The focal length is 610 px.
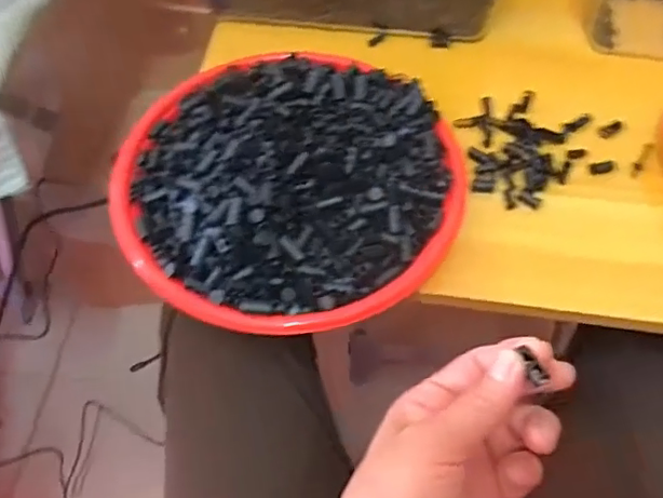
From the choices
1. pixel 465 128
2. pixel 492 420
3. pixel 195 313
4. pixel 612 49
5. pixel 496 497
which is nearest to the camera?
pixel 492 420

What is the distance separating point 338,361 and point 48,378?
0.428m

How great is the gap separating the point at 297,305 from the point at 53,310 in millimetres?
654

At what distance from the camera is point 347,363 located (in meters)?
0.856

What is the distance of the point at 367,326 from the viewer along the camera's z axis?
856mm

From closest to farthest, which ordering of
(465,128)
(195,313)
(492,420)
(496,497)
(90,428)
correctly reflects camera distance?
(492,420)
(496,497)
(195,313)
(465,128)
(90,428)

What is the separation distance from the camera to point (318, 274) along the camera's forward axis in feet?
1.270

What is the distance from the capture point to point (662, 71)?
50.7cm

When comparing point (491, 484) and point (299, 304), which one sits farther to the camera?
point (299, 304)

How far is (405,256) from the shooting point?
39.6cm

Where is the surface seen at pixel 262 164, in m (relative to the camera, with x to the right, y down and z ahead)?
(-0.045, -0.056, 0.398)

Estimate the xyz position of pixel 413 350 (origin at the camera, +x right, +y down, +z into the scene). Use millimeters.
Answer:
(115, 144, 864)

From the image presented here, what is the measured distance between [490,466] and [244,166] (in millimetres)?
228

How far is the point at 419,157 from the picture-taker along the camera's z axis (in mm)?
422

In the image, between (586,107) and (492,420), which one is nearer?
(492,420)

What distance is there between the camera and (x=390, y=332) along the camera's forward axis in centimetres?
86.1

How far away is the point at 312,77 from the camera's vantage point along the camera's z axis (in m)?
0.435

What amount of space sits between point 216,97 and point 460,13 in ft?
0.695

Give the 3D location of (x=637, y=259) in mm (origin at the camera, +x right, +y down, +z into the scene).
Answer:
(217, 8, 437)

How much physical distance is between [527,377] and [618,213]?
225 mm

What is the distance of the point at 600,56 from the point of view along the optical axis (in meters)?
0.519

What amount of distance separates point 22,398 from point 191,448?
0.519 meters

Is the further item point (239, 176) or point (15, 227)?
point (15, 227)
